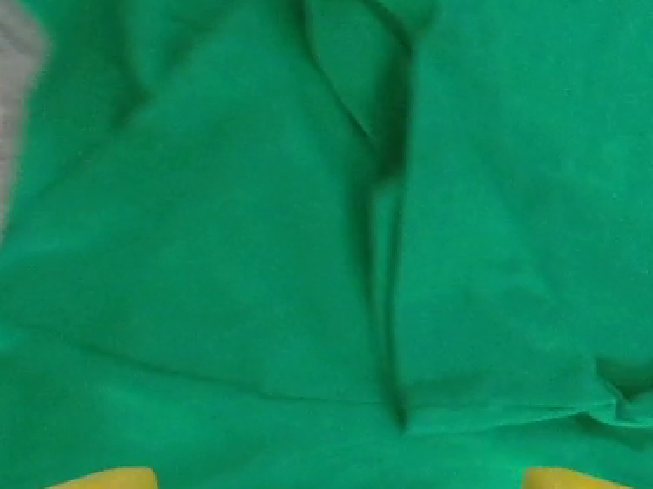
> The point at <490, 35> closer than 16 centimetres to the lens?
No.
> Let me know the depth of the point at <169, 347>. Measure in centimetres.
18.9 centimetres.
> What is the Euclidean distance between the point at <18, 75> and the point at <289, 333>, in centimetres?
10.6 centimetres.
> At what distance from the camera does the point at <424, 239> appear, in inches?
8.4 inches.
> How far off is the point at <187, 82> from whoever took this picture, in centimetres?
19.7 centimetres.
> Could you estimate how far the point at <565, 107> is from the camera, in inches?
9.3 inches.
